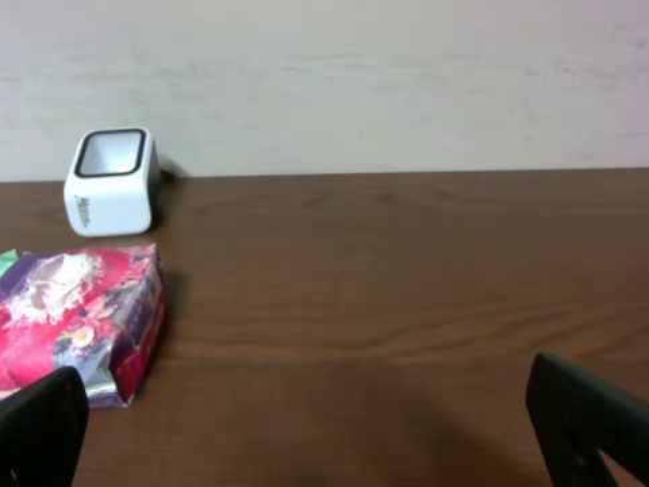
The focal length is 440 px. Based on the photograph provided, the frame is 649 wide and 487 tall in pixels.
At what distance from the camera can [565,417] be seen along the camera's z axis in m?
0.085

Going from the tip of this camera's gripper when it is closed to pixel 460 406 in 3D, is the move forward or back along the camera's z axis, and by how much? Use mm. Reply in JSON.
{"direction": "forward", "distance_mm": 191}

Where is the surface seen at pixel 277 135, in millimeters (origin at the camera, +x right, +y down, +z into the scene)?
(-62, -142, 578)

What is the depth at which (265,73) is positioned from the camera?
0.536 meters

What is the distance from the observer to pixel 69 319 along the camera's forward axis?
269mm

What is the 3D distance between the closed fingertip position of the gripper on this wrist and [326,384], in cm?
21.4

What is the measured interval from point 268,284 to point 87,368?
0.172m

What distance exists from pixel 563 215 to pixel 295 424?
15.40 inches

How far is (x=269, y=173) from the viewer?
605 millimetres

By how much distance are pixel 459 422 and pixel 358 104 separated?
40.6 centimetres

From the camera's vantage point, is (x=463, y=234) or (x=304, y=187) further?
(x=304, y=187)

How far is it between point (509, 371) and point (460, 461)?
84 mm

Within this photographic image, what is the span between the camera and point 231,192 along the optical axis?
1.840 ft

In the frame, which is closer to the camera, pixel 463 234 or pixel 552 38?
pixel 463 234

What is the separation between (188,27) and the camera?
1.662 feet

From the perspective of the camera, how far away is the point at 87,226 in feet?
1.502

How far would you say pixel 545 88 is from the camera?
560mm

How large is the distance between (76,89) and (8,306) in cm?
36.4

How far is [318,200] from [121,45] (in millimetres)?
305

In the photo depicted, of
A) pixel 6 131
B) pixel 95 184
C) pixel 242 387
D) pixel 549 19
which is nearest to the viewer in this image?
pixel 242 387

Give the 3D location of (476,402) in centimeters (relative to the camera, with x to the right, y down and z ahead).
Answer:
(9.8, 10.3, 28.9)

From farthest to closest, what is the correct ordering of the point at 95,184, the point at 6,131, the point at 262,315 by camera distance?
1. the point at 6,131
2. the point at 95,184
3. the point at 262,315

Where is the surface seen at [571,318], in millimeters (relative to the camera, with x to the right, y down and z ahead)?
(194, 59, 357)

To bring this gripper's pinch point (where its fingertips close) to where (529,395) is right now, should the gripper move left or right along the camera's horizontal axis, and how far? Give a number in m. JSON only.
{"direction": "right", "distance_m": 0.051}

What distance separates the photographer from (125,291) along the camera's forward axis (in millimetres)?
299

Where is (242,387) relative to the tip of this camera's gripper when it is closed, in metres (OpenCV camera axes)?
(-0.050, 0.064, 0.202)

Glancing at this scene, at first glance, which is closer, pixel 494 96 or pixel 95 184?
pixel 95 184
